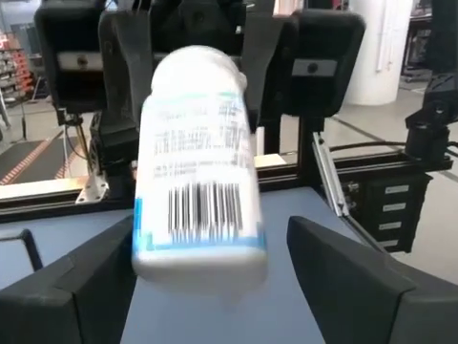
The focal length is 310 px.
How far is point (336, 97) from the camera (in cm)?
19.3
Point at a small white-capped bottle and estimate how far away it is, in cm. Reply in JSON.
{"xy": [198, 247], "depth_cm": 8.0}
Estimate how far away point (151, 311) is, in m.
0.35
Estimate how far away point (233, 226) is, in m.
0.08
